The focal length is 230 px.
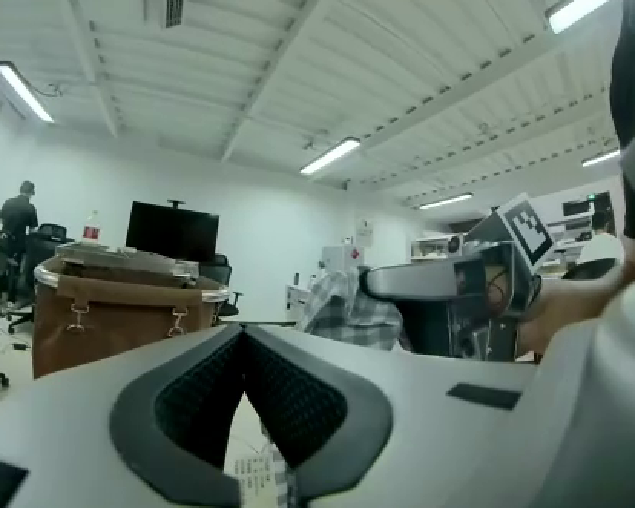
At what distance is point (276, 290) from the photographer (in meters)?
4.00

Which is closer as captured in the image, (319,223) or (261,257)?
(261,257)

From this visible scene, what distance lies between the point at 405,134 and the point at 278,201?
2286mm

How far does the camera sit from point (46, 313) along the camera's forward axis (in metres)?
0.23

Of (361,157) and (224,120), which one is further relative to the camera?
(361,157)

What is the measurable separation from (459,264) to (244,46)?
2.31 m

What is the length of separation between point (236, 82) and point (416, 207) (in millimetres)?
5361

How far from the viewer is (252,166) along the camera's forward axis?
12.124 feet

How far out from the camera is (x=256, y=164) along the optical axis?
3.74 m

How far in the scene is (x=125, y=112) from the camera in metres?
2.06

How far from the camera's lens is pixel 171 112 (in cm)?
226.2

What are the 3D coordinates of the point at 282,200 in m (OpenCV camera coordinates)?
(-0.591, -0.950, 4.024)

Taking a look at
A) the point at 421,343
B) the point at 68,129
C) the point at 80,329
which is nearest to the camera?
the point at 421,343

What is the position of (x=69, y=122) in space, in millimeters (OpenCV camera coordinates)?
(-3681, -1922, 1813)

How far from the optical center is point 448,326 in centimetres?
21.8

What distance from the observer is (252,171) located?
369.5cm

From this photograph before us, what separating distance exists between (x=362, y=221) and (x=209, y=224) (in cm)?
319.6
